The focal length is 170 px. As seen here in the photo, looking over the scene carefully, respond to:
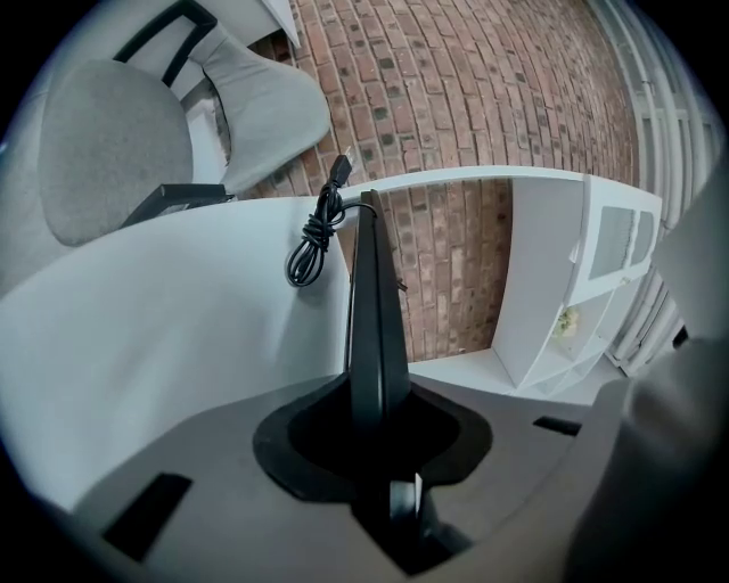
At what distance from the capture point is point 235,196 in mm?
238

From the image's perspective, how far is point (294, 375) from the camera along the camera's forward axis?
0.135 metres

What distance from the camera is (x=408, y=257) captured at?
59.5 centimetres

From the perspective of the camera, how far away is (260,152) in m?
0.299

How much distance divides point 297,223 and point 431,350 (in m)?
0.857

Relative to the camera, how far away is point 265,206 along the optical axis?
129mm

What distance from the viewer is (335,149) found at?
43.1 centimetres

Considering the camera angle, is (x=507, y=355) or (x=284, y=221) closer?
(x=284, y=221)

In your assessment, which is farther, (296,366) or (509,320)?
(509,320)

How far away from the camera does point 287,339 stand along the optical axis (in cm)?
13.7

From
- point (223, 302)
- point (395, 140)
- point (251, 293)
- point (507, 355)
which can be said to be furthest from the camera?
point (507, 355)

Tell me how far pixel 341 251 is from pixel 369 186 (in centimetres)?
14.3

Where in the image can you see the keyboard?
[370, 297]

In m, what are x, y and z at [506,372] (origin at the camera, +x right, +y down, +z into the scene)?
(0.590, 0.349, 0.562)

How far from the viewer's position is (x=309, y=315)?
0.178 m

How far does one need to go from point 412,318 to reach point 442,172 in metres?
0.606

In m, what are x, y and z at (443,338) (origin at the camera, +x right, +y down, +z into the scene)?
(0.381, 0.239, 0.781)

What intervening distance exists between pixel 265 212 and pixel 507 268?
0.798 meters
